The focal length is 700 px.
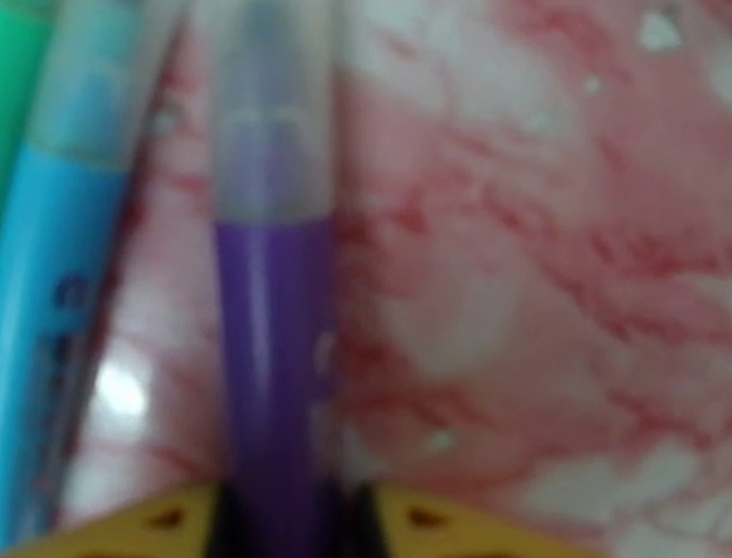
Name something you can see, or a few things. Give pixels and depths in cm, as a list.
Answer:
- purple pen (273,361): 7.7 cm
- table (706,246): 9.1 cm

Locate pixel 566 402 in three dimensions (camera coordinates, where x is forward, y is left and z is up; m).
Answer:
(0.095, -0.029, -0.018)

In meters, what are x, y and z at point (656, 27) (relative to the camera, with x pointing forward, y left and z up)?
(0.085, -0.041, 0.033)

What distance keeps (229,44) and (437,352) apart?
48 millimetres

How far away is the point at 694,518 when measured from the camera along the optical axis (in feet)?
0.33

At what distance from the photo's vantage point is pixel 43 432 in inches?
3.38

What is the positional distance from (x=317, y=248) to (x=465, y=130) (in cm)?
2.6

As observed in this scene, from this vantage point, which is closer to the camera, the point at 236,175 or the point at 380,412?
the point at 236,175

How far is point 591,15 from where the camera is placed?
0.09 m

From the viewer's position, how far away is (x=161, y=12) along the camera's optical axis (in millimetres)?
79

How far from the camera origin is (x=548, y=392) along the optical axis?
0.10 m

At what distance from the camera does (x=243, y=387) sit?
7.9cm

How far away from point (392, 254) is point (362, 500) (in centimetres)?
3.3

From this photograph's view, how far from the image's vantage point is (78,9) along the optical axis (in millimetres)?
75

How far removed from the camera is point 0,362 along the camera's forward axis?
8.1 cm

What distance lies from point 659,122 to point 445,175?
0.03 meters
